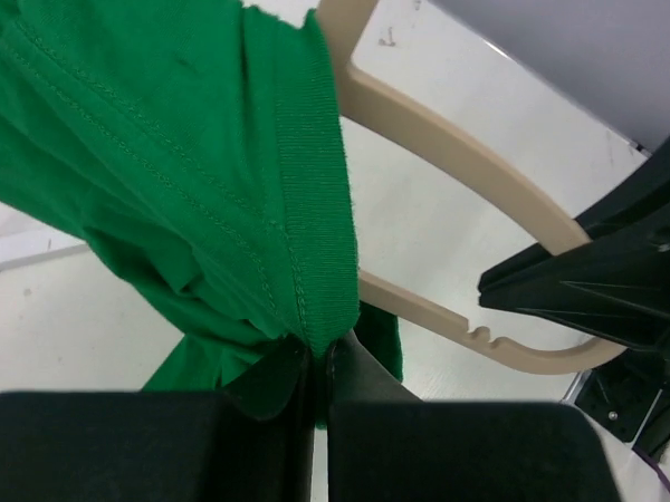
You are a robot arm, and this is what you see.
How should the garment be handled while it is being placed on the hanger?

Gently, without overstretching the fabric

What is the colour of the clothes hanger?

Beige

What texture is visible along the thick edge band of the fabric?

The band has a fine ribbed texture.

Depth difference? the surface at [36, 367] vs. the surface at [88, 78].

The depth gap between the surface at [88, 78] and the farther surface at [36, 367] is 33.8 centimetres.

